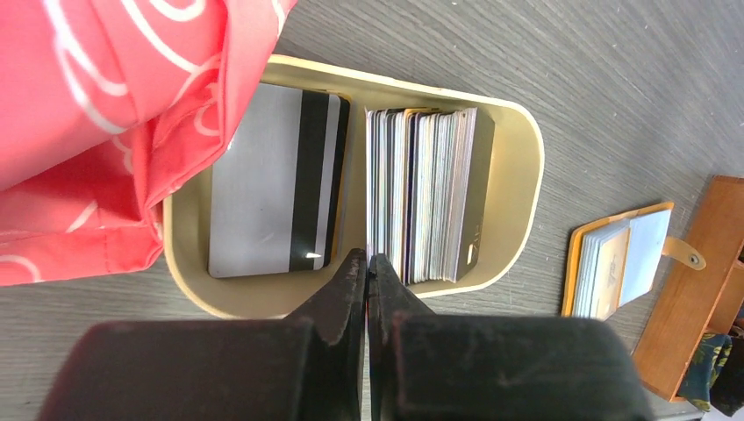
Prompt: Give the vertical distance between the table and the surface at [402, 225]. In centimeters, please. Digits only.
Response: 3.9

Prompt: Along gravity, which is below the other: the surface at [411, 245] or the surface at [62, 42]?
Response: surface at [411, 245]

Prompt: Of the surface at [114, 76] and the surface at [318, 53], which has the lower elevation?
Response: surface at [318, 53]

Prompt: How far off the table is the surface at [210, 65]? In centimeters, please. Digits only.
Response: 7.8

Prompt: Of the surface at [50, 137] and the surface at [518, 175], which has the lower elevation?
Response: surface at [518, 175]

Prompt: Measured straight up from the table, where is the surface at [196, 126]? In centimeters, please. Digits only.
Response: 6.2

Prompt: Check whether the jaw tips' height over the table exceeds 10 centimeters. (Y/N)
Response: N.

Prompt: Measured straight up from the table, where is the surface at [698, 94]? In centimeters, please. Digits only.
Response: 0.0

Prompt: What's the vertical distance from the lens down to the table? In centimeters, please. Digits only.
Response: 18.0

